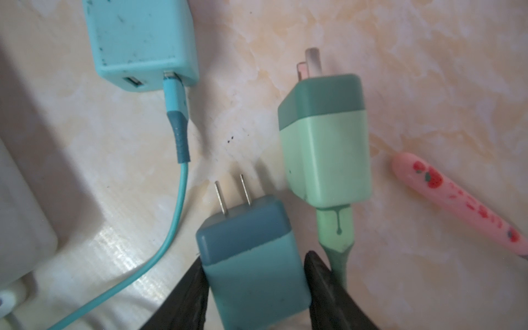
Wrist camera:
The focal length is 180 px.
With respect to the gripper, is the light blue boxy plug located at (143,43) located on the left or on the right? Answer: left
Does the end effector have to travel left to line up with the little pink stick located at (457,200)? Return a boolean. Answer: false
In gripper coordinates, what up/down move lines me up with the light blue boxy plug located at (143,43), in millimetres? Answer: up 94 mm
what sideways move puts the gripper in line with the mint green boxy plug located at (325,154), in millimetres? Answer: right 25 mm
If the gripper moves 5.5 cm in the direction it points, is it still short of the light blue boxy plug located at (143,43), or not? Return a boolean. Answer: false
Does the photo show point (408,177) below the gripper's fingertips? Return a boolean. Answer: false
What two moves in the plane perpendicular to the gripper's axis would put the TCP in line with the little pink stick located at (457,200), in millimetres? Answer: right 109 mm, up 24 mm
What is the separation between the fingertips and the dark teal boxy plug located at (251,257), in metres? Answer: 0.021 m
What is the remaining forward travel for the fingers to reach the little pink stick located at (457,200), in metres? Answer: 0.019 m
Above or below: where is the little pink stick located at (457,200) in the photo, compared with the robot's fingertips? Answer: above
